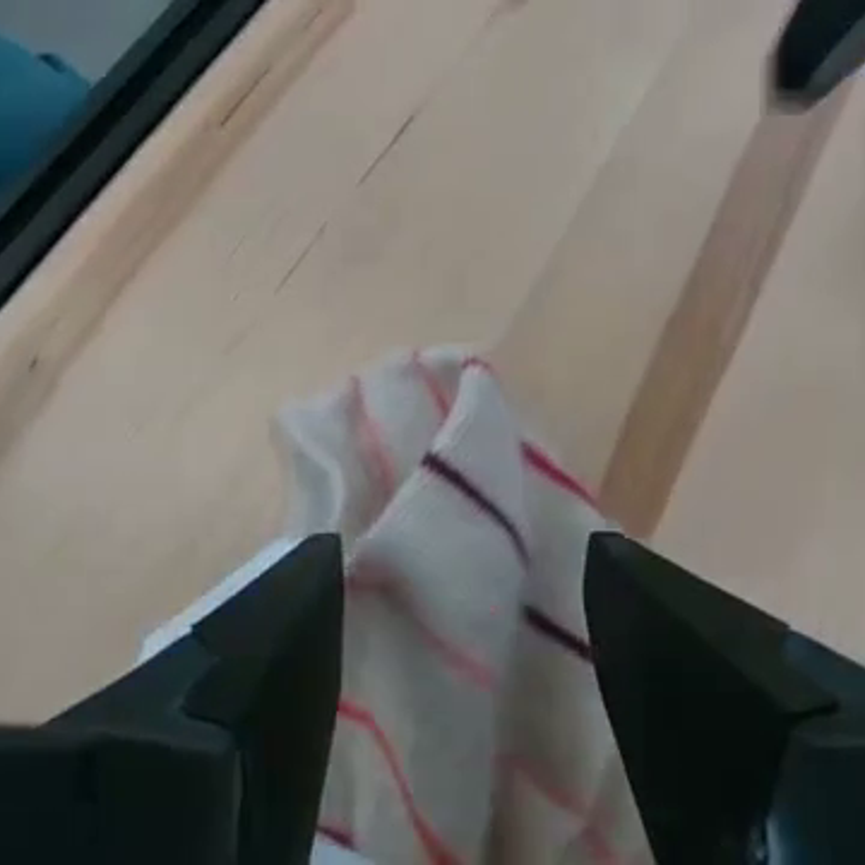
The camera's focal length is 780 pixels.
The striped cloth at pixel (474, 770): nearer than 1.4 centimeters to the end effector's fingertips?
no
